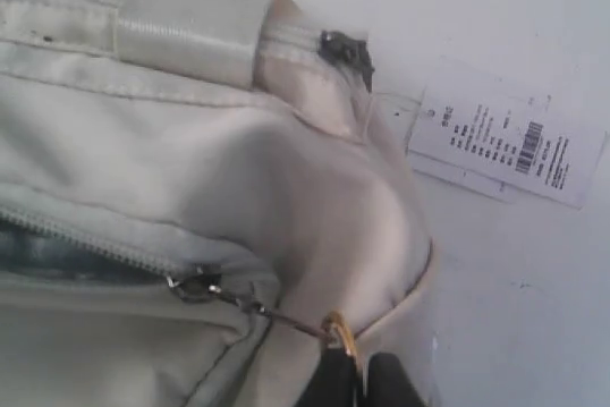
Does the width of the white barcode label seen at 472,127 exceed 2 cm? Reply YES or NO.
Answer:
YES
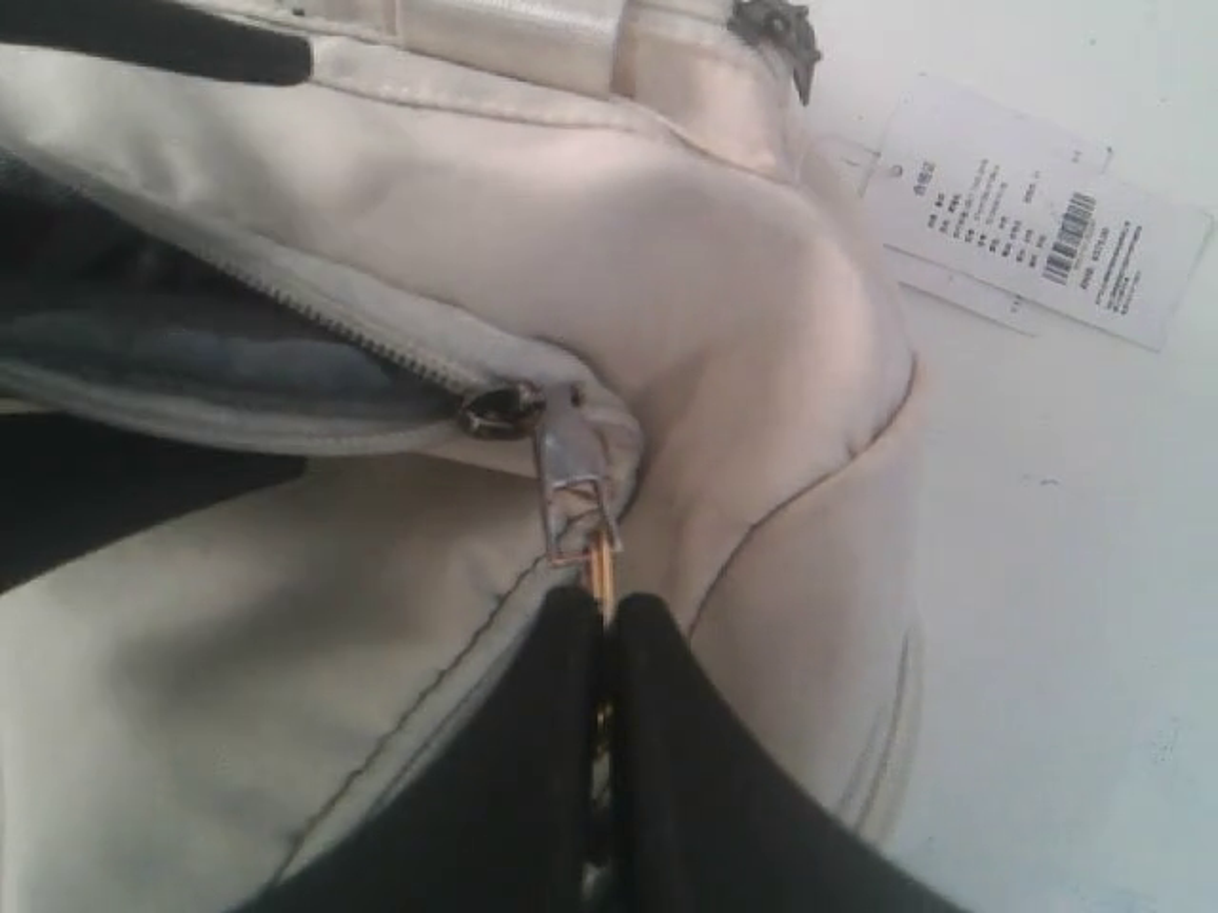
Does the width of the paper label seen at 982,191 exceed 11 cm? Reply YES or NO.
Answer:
NO
